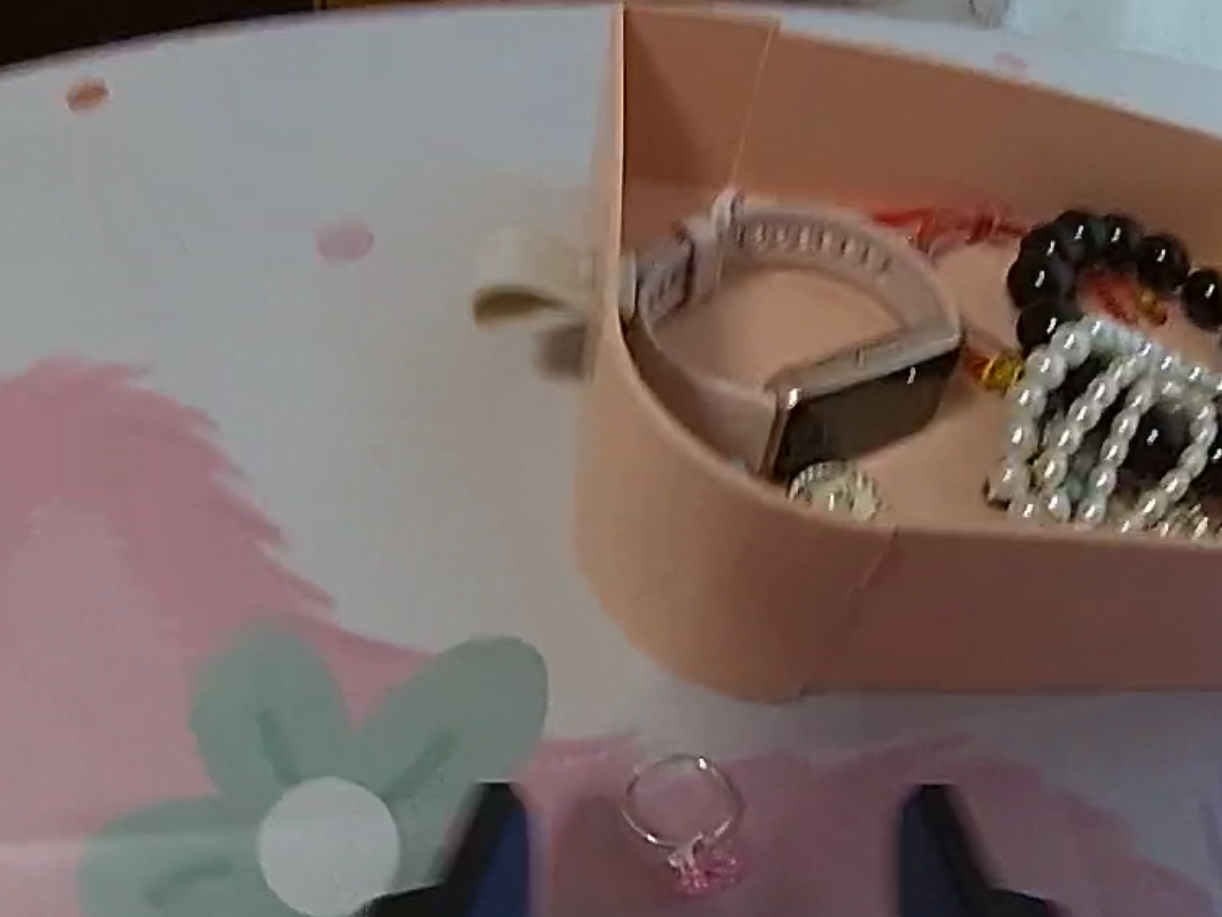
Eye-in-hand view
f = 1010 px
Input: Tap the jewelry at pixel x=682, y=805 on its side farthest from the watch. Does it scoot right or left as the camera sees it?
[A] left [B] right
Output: [B] right
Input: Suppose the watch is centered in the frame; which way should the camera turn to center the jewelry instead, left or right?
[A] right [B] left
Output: [B] left
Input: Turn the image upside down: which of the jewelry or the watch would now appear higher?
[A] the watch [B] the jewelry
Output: [B] the jewelry
